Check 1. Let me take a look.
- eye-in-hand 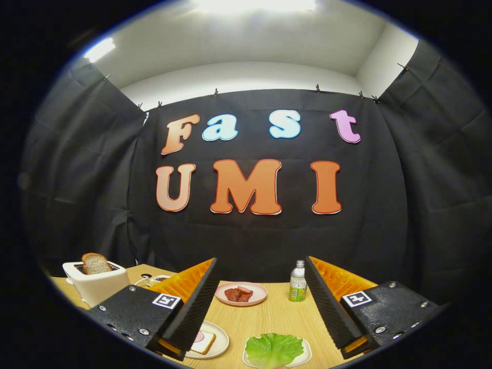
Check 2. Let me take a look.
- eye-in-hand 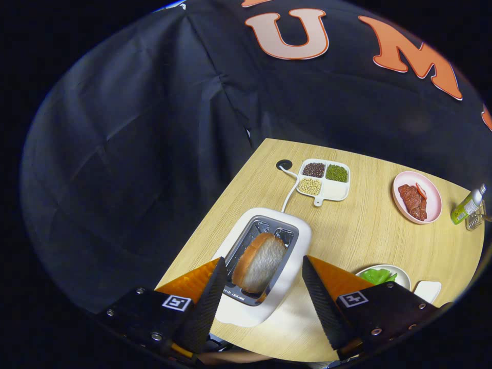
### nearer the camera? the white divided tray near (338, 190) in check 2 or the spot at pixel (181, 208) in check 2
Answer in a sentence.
Of the two, the white divided tray near (338, 190) in check 2 and the spot at pixel (181, 208) in check 2, the one nearest the camera is the white divided tray near (338, 190) in check 2.

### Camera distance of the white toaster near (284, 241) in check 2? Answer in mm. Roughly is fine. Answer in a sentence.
The white toaster near (284, 241) in check 2 has a depth from the camera of 222 millimetres.

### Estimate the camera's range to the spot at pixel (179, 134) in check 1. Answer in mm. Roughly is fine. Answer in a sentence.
The spot at pixel (179, 134) in check 1 lies at roughly 1083 millimetres from the camera.

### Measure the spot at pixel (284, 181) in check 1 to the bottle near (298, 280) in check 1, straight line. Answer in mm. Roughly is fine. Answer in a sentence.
distance from the spot at pixel (284, 181) in check 1 to the bottle near (298, 280) in check 1 is roughly 537 millimetres

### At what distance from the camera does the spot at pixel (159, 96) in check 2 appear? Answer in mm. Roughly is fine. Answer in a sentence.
The distance between the lens and the spot at pixel (159, 96) in check 2 is 574 millimetres.

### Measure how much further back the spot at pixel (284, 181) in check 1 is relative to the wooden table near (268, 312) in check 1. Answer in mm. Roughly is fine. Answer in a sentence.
The depth of the spot at pixel (284, 181) in check 1 exceeds that of the wooden table near (268, 312) in check 1 by 453 millimetres.

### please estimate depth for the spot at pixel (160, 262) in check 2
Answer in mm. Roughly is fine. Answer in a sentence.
The z-distance from the camera to the spot at pixel (160, 262) in check 2 is 772 millimetres.

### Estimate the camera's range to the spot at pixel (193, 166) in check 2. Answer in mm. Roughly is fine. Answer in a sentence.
The distance between the lens and the spot at pixel (193, 166) in check 2 is 854 millimetres.

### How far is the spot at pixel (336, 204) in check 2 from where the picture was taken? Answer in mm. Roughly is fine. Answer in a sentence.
From the lens, the spot at pixel (336, 204) in check 2 is about 404 millimetres away.

